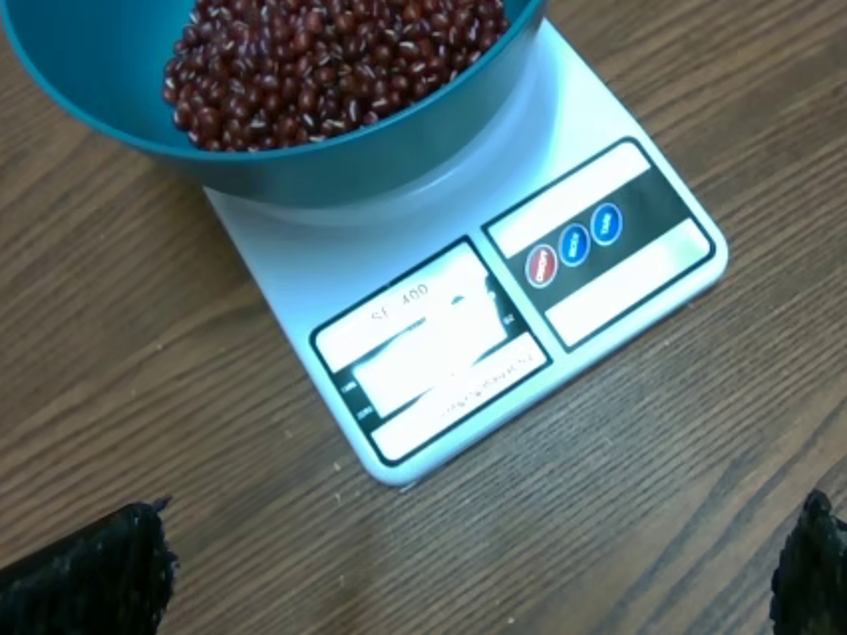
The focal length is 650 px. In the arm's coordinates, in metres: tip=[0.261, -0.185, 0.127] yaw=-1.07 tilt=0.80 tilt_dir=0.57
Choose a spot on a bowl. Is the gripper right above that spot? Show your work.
Bowl: at (96, 6)
Where the gripper would land: (510, 545)
Offset right in the image ≈ -0.134 m
Offset up in the image ≈ 0.167 m
Image right, in the arm's axes = (cos(yaw), sin(yaw)) = (cos(-1.07), sin(-1.07)) = (0.480, -0.877)
Image up, in the arm's axes = (-sin(yaw), cos(yaw)) = (0.877, 0.480)
Move = offset right × image right + offset up × image up = -0.134 × (0.480, -0.877) + 0.167 × (0.877, 0.480) = (0.082, 0.198) m
Goal = tip + move = (0.261, -0.185) + (0.082, 0.198) = (0.343, 0.013) m
Distance to move = √(0.082² + 0.198²) = 0.214 m
Lined up (within 0.02 m)? 0.214 ≥ 0.02, so no
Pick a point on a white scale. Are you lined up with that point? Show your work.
White scale: at (458, 289)
Where the gripper would land: (510, 545)
Offset right in the image ≈ -0.017 m
Offset up in the image ≈ 0.087 m
Image right, in the arm's axes = (cos(yaw), sin(yaw)) = (cos(-1.07), sin(-1.07)) = (0.480, -0.877)
Image up, in the arm's axes = (-sin(yaw), cos(yaw)) = (0.877, 0.480)
Move = offset right × image right + offset up × image up = -0.017 × (0.480, -0.877) + 0.087 × (0.877, 0.480) = (0.068, 0.057) m
Goal = tip + move = (0.261, -0.185) + (0.068, 0.057) = (0.329, -0.128) m
Distance to move = √(0.068² + 0.057²) = 0.089 m
Lined up (within 0.02 m)? 0.089 ≥ 0.02, so no
